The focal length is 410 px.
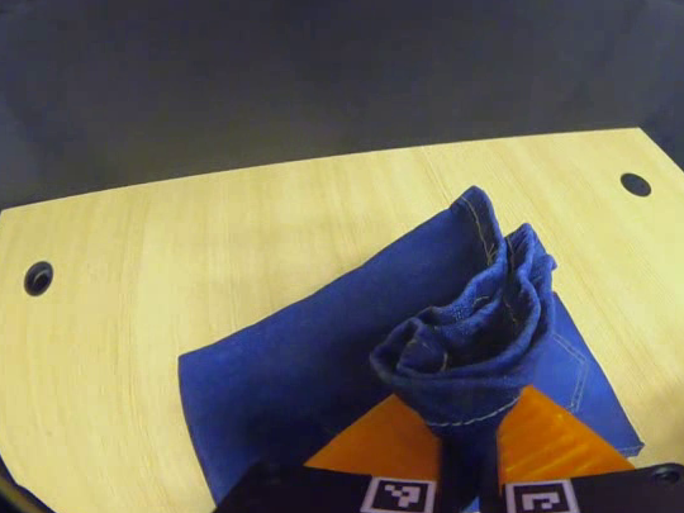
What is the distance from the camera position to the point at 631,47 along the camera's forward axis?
384 mm

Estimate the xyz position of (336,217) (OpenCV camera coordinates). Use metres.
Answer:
(-0.007, -0.051, 0.475)

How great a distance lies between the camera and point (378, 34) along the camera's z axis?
36.3 cm

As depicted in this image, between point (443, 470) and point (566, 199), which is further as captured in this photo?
point (566, 199)

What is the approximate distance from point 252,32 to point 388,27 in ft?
0.46

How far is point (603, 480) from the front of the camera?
2.37 inches

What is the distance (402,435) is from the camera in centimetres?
10.6

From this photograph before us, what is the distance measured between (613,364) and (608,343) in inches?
1.06

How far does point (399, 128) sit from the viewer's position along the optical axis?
0.51 metres

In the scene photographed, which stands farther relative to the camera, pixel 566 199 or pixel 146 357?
pixel 566 199

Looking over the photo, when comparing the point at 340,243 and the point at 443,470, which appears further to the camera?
the point at 340,243

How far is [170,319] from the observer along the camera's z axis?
0.40m

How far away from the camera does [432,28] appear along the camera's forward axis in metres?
0.36

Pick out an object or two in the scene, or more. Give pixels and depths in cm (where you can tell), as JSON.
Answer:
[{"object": "wooden table", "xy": [169, 269], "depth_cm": 43.7}, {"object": "jeans", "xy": [373, 345]}]

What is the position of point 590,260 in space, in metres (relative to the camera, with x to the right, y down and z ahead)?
(0.292, 0.013, 0.417)

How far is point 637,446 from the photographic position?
0.831ft

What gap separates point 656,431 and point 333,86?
549mm
